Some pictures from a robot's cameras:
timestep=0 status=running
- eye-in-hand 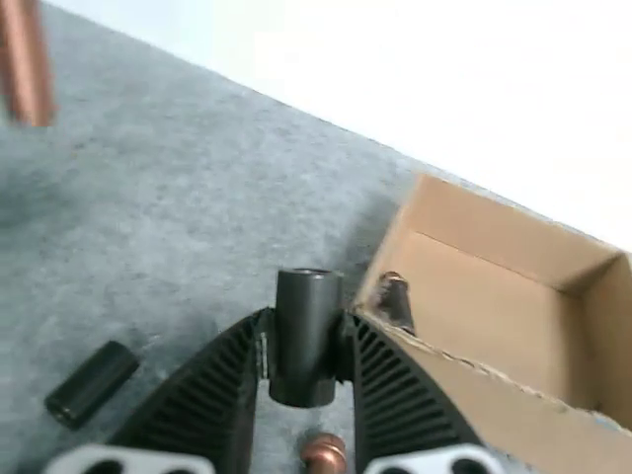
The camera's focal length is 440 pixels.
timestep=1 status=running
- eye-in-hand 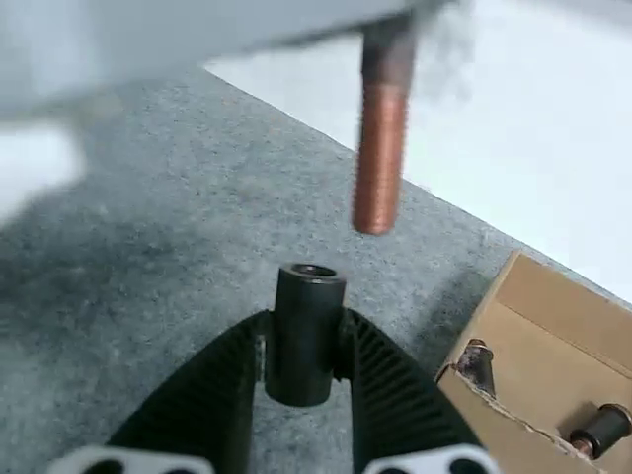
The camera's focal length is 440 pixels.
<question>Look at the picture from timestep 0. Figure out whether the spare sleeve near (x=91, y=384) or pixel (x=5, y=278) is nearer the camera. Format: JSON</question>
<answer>{"value": "spare sleeve near (x=91, y=384)"}</answer>
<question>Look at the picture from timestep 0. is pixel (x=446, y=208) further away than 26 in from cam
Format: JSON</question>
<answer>{"value": false}</answer>
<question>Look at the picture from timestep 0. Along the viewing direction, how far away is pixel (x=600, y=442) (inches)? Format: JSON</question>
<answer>{"value_in": 8.1}</answer>
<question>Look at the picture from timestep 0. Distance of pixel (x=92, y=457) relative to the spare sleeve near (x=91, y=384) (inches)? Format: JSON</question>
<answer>{"value_in": 5.5}</answer>
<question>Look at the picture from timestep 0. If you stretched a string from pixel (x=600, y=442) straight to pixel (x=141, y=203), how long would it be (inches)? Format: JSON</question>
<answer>{"value_in": 11.3}</answer>
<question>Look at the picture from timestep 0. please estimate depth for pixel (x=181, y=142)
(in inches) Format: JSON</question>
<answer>{"value_in": 14.2}</answer>
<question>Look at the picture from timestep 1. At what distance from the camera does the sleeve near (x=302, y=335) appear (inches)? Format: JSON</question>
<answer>{"value_in": 4.6}</answer>
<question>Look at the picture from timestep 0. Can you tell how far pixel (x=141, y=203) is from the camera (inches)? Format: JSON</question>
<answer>{"value_in": 11.5}</answer>
